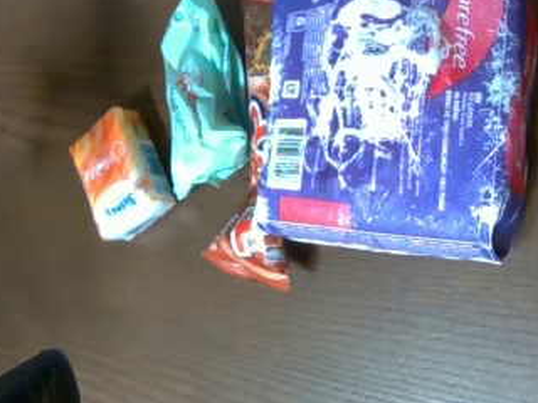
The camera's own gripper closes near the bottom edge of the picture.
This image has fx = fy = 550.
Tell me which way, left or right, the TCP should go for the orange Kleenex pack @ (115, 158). left
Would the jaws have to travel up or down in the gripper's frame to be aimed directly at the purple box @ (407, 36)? up
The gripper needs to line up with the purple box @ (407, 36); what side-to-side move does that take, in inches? right: 1.2 inches
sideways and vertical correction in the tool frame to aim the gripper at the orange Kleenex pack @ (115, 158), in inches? left: 5.4 inches and down: 2.2 inches
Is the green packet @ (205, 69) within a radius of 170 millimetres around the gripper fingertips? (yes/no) no
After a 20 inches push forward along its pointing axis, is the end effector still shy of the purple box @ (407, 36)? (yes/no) no
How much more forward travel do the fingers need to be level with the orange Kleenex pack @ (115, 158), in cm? roughly 24.4 centimetres
